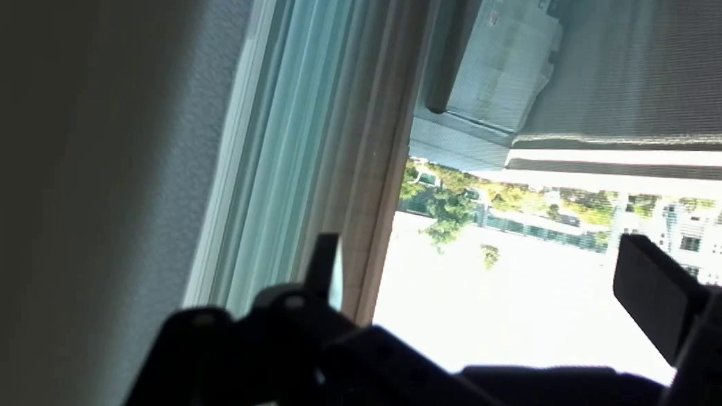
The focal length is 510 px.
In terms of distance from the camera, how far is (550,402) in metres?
0.09

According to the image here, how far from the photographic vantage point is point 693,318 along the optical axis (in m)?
0.12

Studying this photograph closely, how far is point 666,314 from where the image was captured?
13.0 centimetres

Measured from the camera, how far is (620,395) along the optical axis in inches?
3.50

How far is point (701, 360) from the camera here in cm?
8.9

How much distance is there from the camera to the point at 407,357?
9.4cm

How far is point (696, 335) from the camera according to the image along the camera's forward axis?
0.323ft

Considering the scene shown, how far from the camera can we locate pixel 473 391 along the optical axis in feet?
0.27

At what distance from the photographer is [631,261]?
15.4 cm
